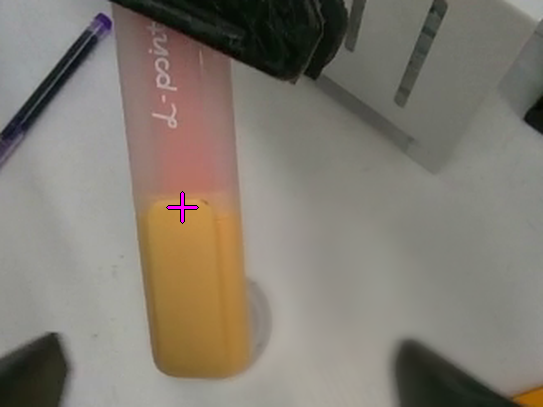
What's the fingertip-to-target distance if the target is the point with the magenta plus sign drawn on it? 36 millimetres.
